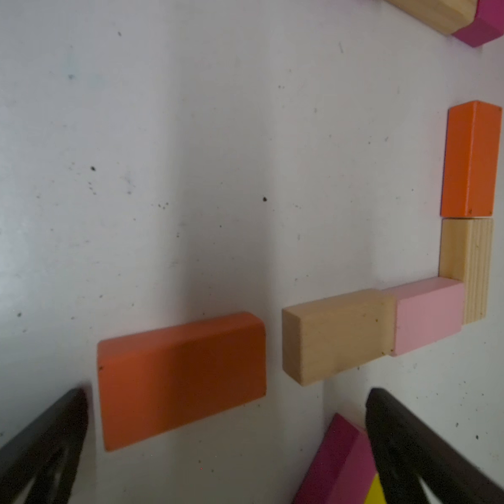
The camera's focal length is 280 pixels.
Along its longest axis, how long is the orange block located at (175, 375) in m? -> Around 0.061 metres
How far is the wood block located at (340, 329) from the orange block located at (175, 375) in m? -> Around 0.078 metres
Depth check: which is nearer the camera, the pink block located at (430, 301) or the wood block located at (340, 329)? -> The wood block
